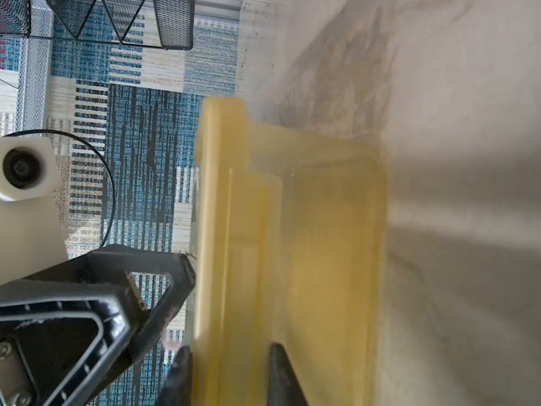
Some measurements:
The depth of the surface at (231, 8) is 560 millimetres.
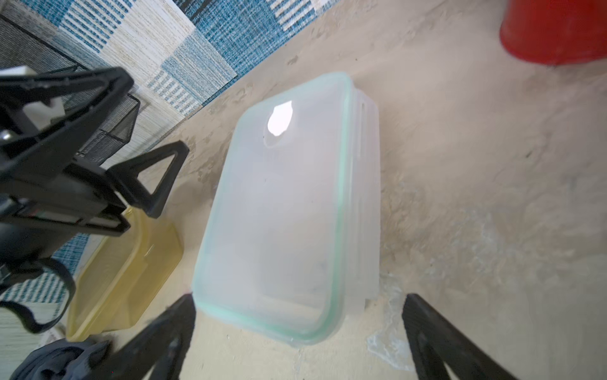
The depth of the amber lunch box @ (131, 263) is 278 millimetres.
